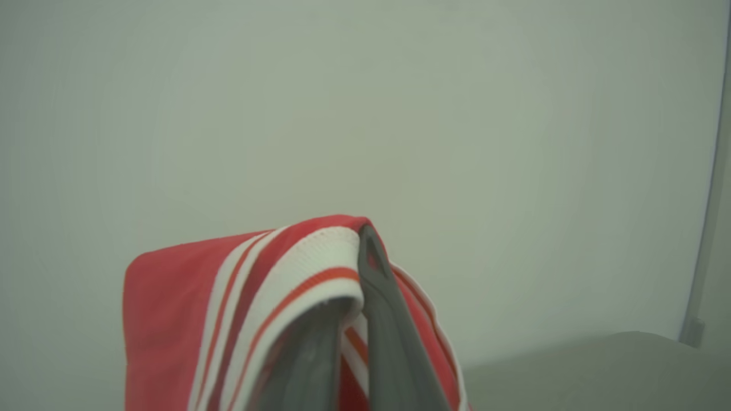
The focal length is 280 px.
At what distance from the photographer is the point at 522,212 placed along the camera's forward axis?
0.563m

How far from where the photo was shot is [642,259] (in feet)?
2.209

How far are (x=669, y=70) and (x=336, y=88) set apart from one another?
2.538ft

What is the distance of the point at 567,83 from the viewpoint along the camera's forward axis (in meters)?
0.532

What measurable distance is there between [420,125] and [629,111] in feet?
1.634

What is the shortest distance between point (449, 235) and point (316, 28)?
1.327 ft

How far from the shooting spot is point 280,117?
417 millimetres

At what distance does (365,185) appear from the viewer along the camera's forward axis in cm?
47.3

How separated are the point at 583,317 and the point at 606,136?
42.0cm

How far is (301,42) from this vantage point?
15.61 inches

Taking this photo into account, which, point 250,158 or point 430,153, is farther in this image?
point 430,153

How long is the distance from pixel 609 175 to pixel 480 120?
1.152 feet

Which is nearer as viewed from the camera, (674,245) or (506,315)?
(506,315)

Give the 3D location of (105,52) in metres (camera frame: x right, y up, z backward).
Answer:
(-0.342, 0.229, -0.341)

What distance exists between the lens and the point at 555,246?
59.7 cm

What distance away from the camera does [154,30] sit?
0.351 meters

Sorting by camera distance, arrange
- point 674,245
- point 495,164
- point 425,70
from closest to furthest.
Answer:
point 425,70
point 495,164
point 674,245

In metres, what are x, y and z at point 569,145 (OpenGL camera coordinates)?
(0.412, 0.168, -0.561)

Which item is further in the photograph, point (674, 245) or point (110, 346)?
point (674, 245)

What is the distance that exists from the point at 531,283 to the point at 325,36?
0.614 metres

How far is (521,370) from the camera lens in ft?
1.796

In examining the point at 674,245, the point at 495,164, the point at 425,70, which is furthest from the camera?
the point at 674,245

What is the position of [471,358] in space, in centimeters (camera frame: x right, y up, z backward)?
(22.1, -28.0, -58.9)
